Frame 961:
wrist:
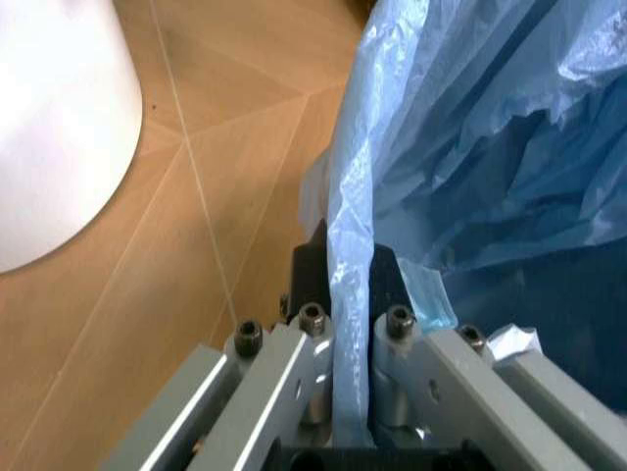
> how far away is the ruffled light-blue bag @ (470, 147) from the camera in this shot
19.4 centimeters.
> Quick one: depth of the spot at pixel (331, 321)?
9.3 centimeters.
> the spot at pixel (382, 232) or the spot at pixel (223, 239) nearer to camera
The spot at pixel (382, 232).
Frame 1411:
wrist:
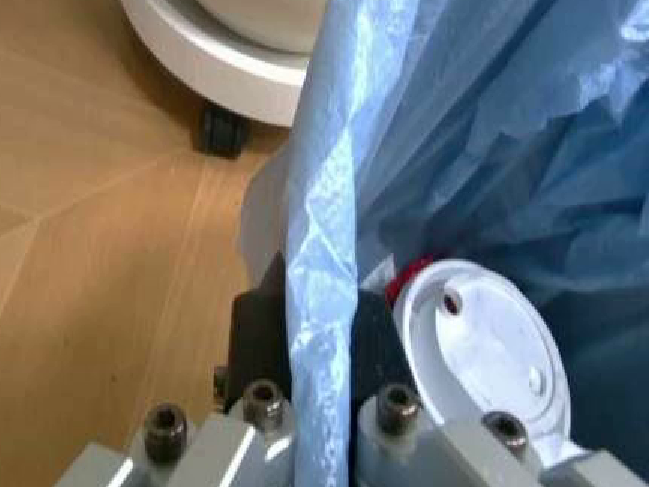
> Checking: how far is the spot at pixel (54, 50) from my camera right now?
50.9 centimeters.
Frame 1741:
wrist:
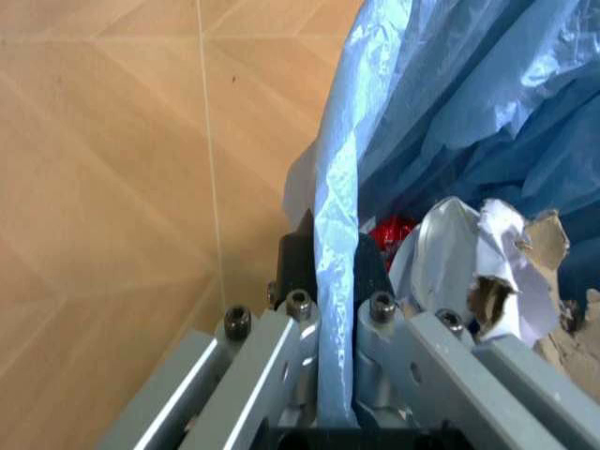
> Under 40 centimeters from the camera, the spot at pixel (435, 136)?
Yes.
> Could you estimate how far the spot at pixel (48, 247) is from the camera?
39.5 centimeters.
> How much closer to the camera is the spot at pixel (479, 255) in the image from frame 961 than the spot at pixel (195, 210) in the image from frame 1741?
22.2 centimeters.
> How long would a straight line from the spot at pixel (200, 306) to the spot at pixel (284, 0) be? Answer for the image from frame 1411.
21.2 centimeters.
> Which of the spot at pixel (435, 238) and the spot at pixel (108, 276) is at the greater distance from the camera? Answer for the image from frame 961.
The spot at pixel (108, 276).
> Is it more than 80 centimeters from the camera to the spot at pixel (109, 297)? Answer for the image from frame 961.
No.
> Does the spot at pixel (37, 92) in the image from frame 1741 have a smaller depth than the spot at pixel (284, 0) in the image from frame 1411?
No.
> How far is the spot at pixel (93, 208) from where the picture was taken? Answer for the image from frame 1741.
42.7 centimeters.
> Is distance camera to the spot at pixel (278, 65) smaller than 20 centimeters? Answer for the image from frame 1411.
No.
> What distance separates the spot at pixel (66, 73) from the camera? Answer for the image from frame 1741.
50.5 centimeters.
